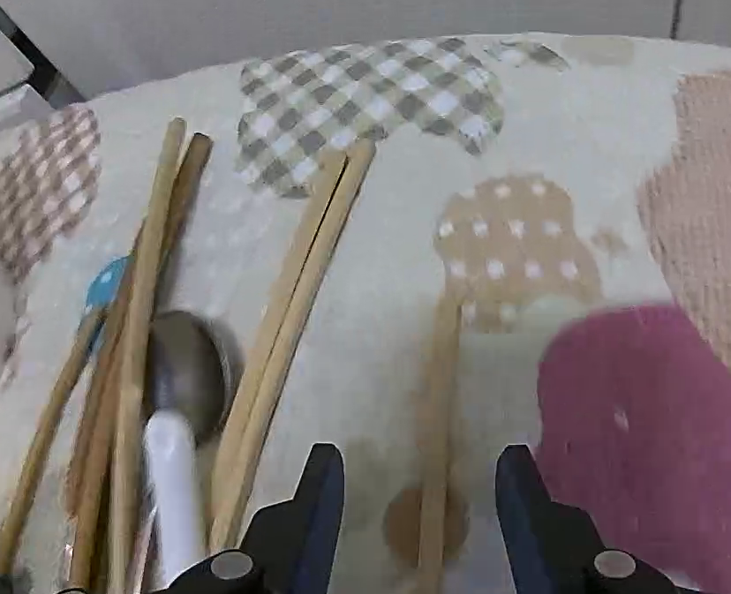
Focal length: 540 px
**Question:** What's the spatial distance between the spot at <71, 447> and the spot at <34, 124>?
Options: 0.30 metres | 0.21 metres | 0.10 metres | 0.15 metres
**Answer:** 0.21 metres

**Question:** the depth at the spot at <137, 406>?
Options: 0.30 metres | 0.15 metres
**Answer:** 0.15 metres

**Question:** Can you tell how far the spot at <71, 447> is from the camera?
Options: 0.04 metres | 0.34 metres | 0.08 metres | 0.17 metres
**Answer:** 0.17 metres

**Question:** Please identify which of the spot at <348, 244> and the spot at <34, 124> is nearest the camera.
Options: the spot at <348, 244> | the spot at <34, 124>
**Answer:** the spot at <348, 244>

